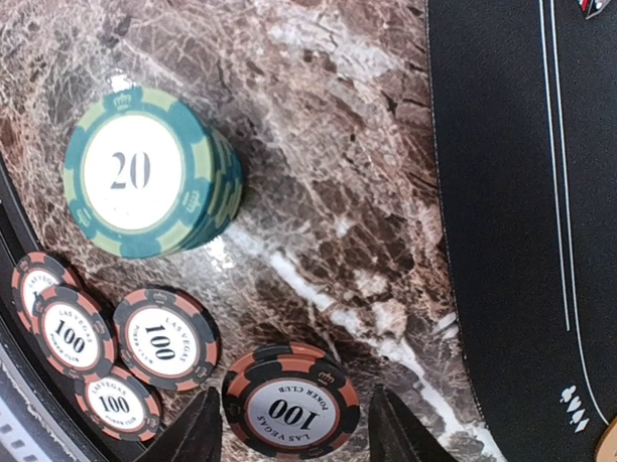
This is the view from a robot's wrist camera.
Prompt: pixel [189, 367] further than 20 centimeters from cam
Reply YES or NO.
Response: NO

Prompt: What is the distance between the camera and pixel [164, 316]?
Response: ~10.3 centimeters

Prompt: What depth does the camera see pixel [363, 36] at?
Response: ~9.3 centimeters

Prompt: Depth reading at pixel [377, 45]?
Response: ~9.3 centimeters

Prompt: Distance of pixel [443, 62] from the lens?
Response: ~9.2 centimeters

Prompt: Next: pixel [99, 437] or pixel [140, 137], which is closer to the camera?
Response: pixel [140, 137]

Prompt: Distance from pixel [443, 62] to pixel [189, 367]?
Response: ~12.9 centimeters

